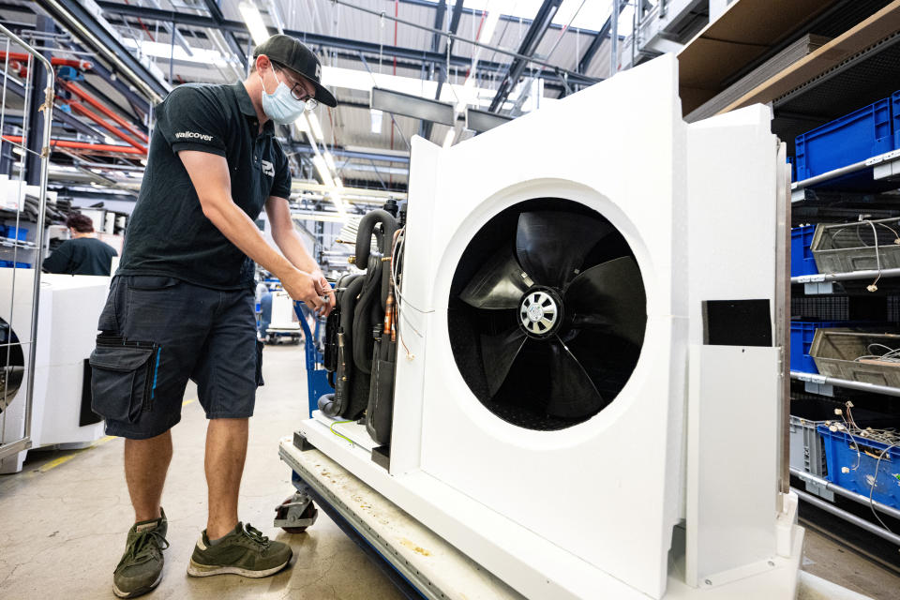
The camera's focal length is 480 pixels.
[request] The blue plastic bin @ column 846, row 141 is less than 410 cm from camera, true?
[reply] yes
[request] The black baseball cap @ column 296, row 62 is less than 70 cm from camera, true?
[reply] no
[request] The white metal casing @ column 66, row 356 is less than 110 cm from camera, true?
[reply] no
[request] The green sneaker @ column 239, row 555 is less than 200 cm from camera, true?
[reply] yes
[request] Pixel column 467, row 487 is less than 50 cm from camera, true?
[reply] no
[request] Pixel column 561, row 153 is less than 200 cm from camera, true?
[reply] yes
